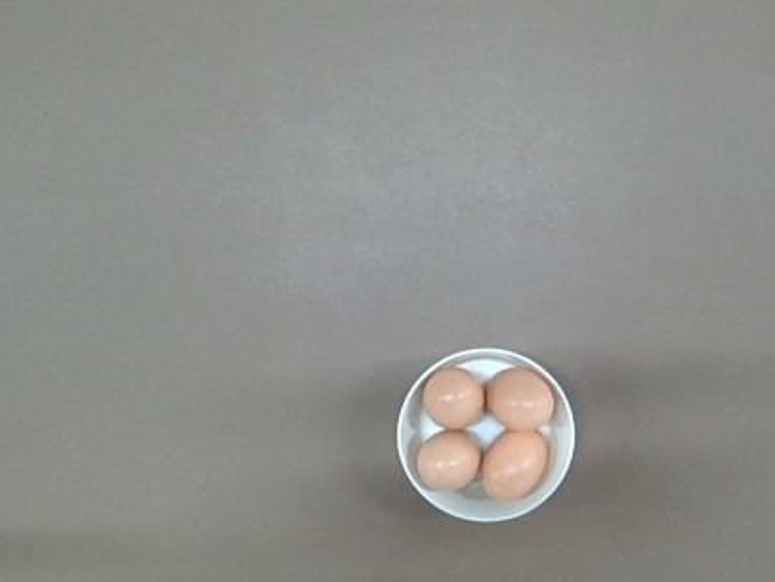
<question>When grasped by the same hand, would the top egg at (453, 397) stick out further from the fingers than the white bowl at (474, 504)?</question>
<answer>No.</answer>
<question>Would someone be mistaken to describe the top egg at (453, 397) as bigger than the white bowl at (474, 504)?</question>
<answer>Yes.</answer>
